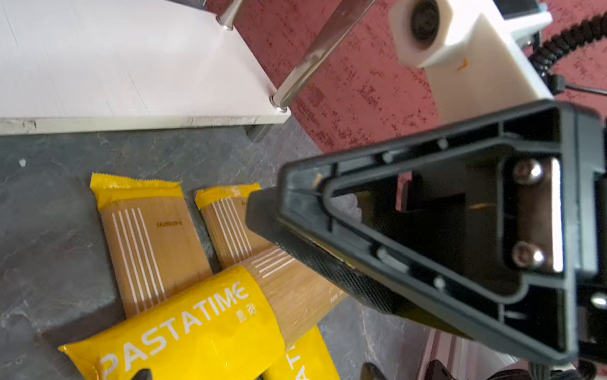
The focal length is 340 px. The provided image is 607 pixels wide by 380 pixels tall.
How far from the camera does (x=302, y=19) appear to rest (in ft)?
2.119

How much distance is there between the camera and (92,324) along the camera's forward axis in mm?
238

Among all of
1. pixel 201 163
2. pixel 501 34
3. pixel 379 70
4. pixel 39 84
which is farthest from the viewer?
pixel 379 70

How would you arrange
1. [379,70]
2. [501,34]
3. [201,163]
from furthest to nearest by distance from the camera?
1. [379,70]
2. [201,163]
3. [501,34]

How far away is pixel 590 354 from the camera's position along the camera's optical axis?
0.103m

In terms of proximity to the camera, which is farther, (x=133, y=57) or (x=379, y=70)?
(x=379, y=70)

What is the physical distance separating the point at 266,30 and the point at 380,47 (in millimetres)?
235

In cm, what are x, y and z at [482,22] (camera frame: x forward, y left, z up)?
(14.3, -6.8, 6.1)

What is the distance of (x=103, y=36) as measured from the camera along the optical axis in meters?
0.323

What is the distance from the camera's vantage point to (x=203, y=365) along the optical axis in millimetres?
229

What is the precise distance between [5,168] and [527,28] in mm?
357

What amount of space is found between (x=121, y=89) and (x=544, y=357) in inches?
13.20

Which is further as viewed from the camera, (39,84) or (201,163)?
(201,163)

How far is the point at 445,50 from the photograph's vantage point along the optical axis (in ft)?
0.497

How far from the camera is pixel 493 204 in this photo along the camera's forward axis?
0.348 feet

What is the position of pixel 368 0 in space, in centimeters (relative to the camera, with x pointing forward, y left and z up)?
(39.7, -7.0, 20.0)

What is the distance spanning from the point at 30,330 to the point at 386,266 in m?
0.251

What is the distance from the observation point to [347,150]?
0.100 meters

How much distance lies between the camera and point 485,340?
0.101 m

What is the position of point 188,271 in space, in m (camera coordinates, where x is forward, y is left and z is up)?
(0.290, 0.104, -0.068)

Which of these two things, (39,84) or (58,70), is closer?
(39,84)

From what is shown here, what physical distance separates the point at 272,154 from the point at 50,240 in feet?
1.075

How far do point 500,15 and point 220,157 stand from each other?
1.152 feet
